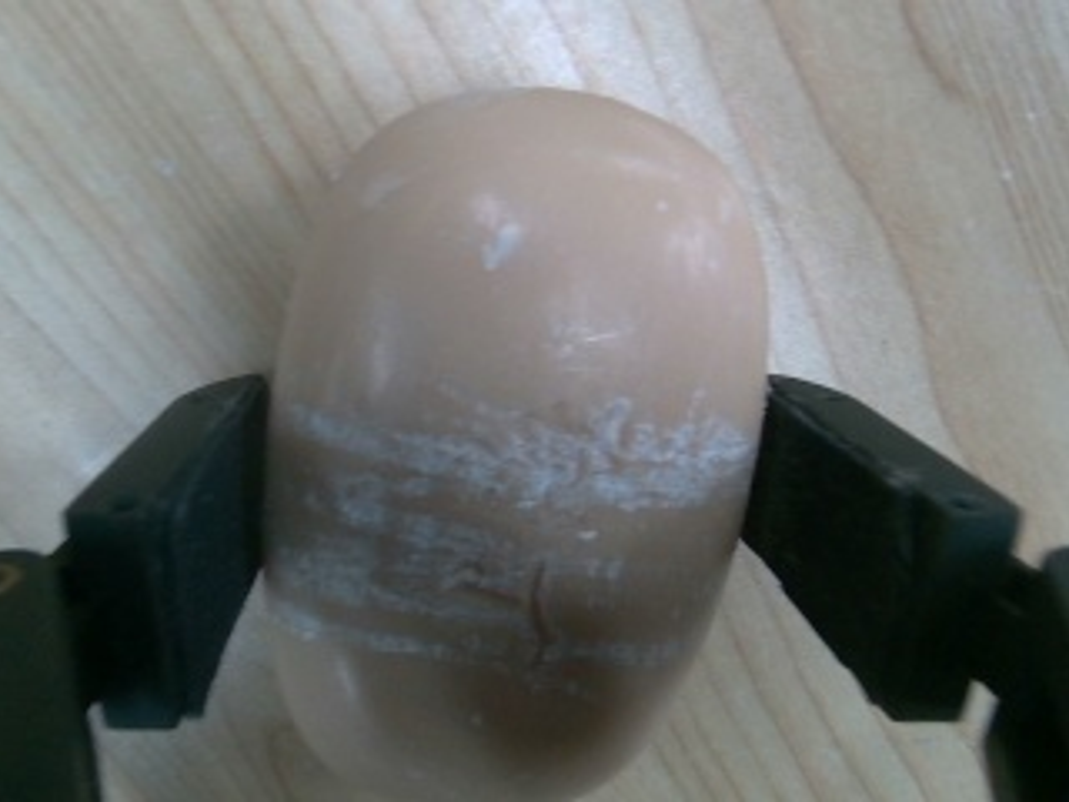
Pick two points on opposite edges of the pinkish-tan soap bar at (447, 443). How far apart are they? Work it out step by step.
True size ~ 5.2 cm
Opposite edges: (271, 434), (754, 459)
Size in pixels = sqrt((754 - 271)**2 + (459 - 434)**2) = 484 px
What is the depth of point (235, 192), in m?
0.092
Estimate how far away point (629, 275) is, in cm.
6.9
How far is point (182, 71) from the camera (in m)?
0.088
